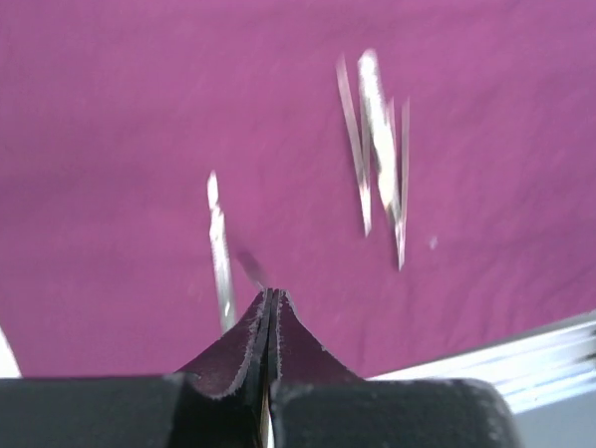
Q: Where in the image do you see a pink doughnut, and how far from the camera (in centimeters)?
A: I can't see the pink doughnut here.
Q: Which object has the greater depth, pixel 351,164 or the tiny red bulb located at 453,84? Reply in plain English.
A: I don't see the tiny red bulb anywhere in the frame.
